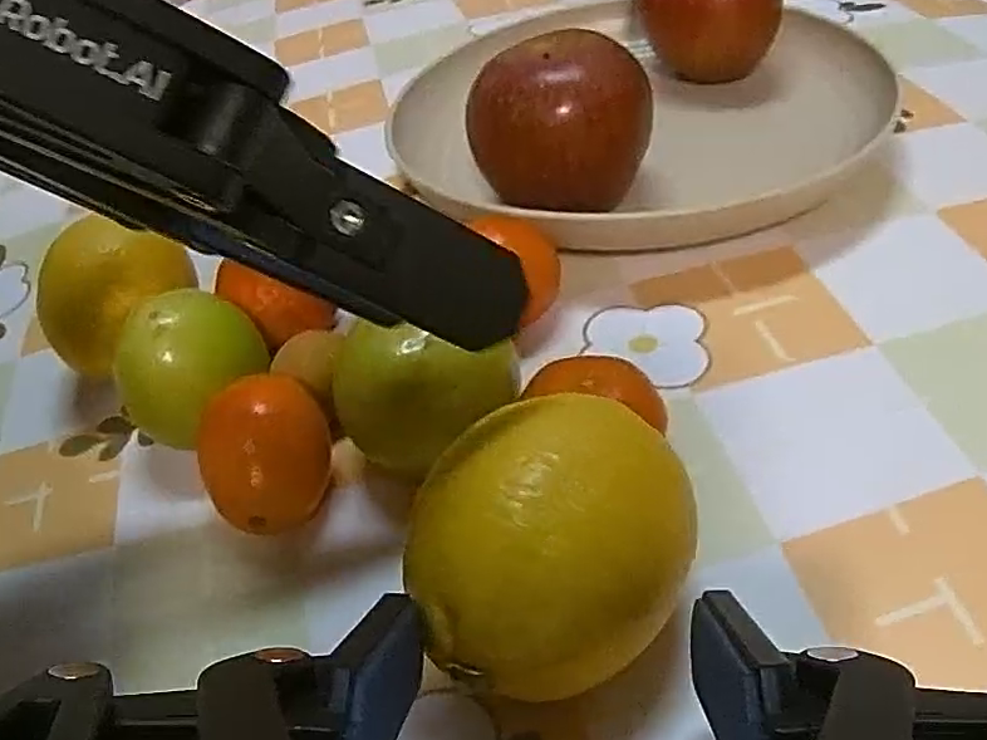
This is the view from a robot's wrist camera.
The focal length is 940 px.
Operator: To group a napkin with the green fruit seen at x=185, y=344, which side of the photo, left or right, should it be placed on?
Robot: Left.
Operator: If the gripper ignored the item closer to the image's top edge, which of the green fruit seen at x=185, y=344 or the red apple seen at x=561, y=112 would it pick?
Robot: The green fruit.
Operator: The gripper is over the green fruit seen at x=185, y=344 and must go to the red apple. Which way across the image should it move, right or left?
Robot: Right.
